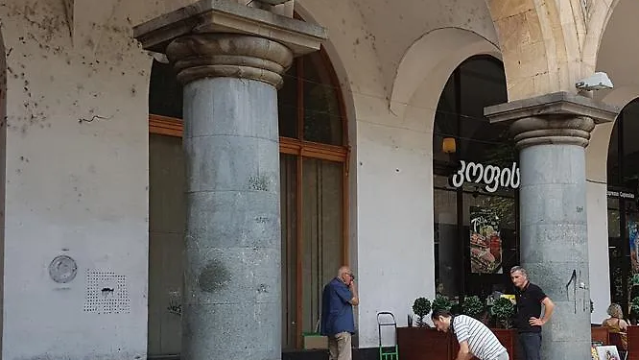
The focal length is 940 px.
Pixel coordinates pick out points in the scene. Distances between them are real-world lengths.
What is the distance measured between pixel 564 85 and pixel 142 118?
15.0 feet

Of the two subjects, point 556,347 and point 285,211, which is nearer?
point 556,347

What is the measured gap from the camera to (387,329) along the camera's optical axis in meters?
12.4

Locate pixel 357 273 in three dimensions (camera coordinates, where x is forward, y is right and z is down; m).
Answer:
(12.31, 0.50, 1.22)

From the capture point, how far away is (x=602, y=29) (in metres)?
10.4

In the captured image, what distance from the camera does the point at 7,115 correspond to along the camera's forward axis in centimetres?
936

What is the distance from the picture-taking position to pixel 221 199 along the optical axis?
6.88 m

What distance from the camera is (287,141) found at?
12054 millimetres

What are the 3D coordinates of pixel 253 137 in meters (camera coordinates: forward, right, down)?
(7.01, -0.48, -0.31)

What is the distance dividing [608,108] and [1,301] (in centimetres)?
665

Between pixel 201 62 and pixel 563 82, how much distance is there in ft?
15.0

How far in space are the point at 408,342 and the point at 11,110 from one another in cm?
578

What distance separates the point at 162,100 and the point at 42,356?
3.12 meters

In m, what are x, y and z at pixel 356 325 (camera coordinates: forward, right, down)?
(12.15, 0.48, 1.90)

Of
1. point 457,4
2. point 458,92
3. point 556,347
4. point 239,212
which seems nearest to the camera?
point 239,212

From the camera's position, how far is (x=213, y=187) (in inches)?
272

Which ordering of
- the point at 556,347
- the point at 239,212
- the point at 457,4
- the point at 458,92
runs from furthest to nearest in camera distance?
1. the point at 458,92
2. the point at 457,4
3. the point at 556,347
4. the point at 239,212

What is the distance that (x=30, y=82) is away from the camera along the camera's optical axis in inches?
376

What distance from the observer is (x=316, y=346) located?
460 inches

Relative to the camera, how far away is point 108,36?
10163 millimetres

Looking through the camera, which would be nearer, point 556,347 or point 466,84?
point 556,347

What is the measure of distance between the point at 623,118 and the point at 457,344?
769cm

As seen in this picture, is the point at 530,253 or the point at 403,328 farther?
the point at 403,328
